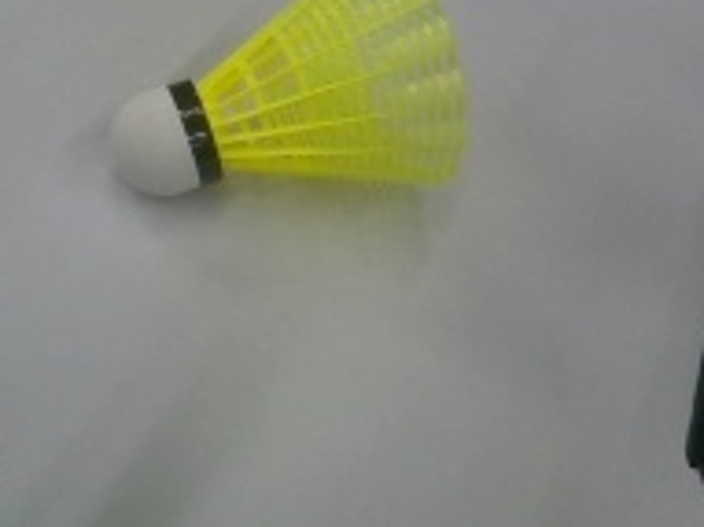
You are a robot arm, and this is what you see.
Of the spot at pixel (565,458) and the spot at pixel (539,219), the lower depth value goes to the spot at pixel (565,458).
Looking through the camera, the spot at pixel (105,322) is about 17.9 cm away.
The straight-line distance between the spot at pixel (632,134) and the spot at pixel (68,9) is 18.7 cm.
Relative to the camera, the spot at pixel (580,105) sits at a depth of 28.1 cm.
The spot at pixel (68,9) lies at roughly 23.2 cm from the camera.
